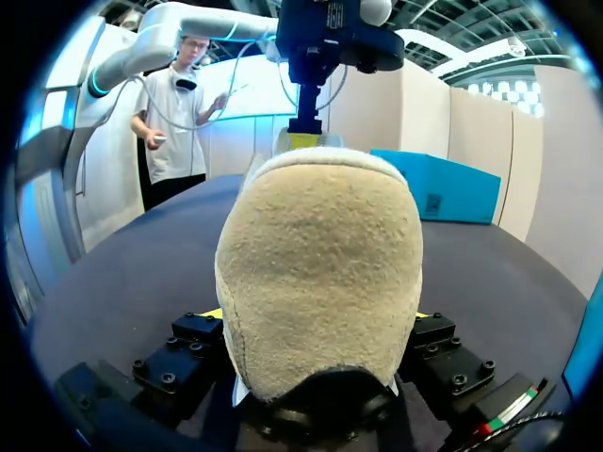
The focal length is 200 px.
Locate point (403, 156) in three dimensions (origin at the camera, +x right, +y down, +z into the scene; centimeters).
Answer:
(21.8, -18.3, 42.6)

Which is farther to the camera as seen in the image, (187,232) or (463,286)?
(187,232)

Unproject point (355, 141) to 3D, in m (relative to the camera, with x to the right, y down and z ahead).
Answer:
(0.382, -0.833, 1.676)

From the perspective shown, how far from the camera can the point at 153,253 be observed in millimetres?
210

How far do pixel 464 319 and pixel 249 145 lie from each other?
6.557ft

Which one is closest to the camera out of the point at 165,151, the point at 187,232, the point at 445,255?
the point at 445,255

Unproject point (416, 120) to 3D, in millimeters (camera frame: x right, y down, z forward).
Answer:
(927, -1011, 1414)

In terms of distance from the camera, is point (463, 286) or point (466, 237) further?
point (466, 237)

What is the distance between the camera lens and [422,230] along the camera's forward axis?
337mm

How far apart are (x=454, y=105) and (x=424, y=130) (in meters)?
0.649

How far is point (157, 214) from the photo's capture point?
1.154ft

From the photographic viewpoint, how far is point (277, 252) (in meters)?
0.056

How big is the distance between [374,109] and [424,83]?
0.635 meters

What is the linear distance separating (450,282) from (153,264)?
36.8 centimetres

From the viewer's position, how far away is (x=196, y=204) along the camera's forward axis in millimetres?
417

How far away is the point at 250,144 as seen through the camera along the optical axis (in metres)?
1.727

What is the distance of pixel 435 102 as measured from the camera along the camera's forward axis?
54.87 inches

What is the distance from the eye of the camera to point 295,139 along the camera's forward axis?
0.696 feet

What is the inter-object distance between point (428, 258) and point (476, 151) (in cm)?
213.3

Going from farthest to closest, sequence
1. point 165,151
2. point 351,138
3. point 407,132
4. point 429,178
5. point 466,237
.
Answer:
point 351,138, point 407,132, point 165,151, point 429,178, point 466,237

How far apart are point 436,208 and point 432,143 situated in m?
1.716

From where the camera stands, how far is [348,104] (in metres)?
1.566

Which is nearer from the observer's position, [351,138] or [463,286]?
[463,286]
